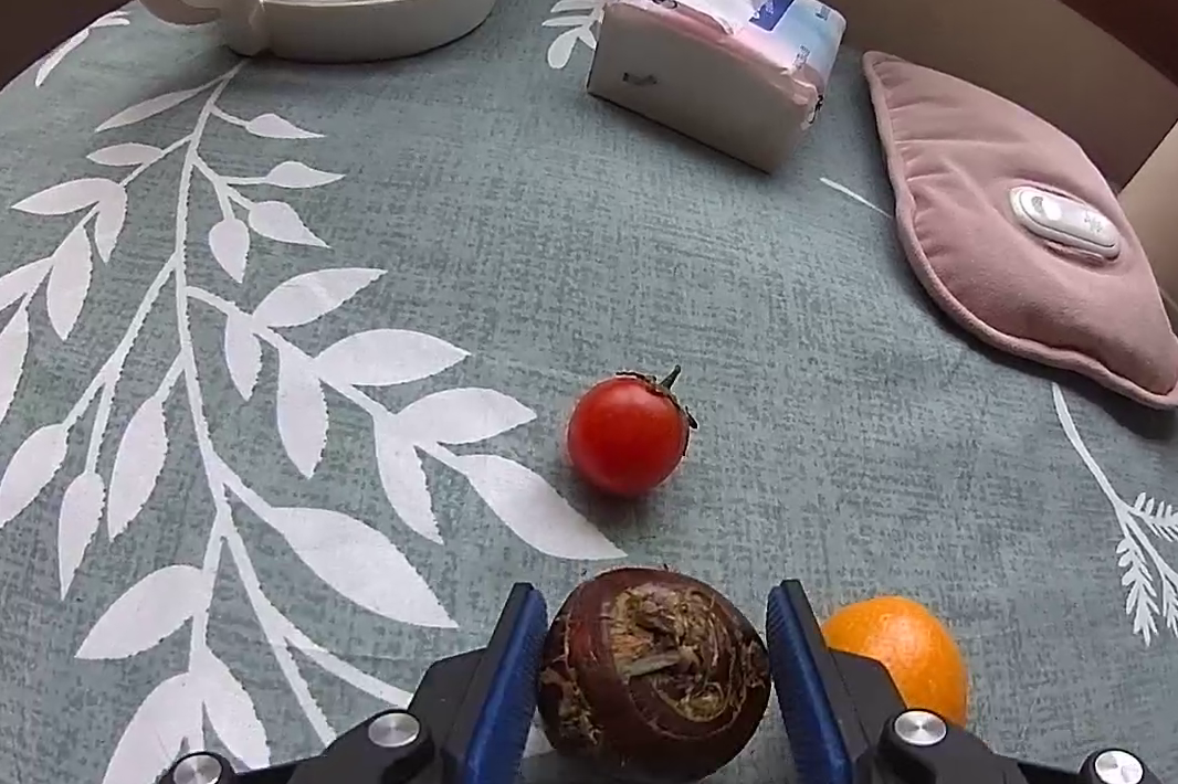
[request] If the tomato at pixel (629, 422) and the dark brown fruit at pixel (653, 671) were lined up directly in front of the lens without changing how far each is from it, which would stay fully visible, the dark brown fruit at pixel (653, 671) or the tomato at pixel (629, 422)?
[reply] the dark brown fruit
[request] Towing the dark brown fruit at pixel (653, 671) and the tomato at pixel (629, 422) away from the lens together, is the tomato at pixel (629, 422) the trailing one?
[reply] no
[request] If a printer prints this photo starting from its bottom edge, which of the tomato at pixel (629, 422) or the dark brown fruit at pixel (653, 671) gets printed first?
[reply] the dark brown fruit
